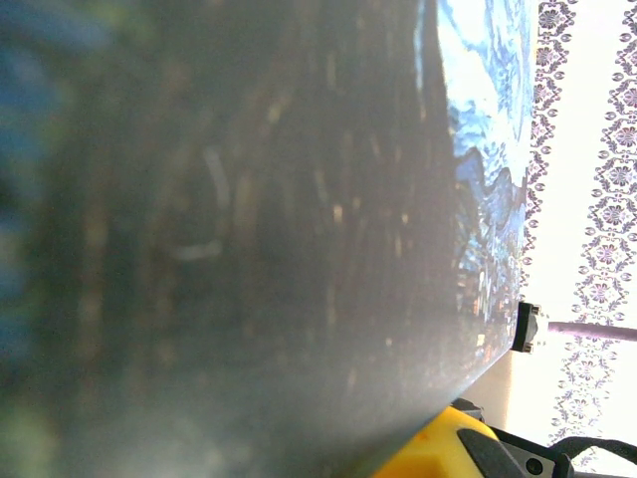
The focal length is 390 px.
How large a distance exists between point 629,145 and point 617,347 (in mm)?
301

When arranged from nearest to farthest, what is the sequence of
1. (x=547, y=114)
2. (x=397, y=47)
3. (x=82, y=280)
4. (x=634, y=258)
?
(x=82, y=280) < (x=397, y=47) < (x=634, y=258) < (x=547, y=114)

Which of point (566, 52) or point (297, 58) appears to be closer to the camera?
point (297, 58)

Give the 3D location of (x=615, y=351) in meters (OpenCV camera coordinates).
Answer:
(0.451, 0.161, 0.574)

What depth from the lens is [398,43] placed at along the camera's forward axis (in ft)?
0.203

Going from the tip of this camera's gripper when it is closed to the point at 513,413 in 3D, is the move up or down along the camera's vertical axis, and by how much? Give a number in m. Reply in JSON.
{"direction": "down", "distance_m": 0.236}

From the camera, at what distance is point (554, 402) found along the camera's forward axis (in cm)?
59.5

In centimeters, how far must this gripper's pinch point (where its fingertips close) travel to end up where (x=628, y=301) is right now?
67.2

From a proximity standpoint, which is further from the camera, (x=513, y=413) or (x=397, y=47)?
(x=513, y=413)

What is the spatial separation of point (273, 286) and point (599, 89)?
0.751 meters

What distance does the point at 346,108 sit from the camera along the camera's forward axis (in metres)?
0.055

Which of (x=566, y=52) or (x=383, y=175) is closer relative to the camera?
(x=383, y=175)

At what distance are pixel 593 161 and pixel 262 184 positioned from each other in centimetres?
71.4

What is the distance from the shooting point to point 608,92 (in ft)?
1.947

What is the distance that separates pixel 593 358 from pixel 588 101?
0.394 meters

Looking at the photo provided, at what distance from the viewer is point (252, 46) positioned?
0.044 m

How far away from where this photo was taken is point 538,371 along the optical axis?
0.604 m

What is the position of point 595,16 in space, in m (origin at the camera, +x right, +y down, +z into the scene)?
(0.441, -0.351, 0.602)

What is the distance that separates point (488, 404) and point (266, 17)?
70.7 centimetres

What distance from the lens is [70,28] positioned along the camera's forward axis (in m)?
0.034

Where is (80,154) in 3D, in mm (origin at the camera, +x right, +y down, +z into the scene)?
(-20, -8, 34)

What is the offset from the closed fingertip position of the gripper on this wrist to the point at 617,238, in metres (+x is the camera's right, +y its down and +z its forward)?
(0.458, -0.040, 0.487)

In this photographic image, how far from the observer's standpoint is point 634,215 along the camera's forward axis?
57.6 cm

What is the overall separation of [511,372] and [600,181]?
325 millimetres

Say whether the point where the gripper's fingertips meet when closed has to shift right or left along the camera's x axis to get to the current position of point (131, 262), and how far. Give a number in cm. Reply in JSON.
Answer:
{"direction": "left", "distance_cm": 1.7}

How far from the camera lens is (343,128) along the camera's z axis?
0.179 ft

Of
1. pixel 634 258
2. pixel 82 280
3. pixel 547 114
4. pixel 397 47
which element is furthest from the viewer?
pixel 547 114
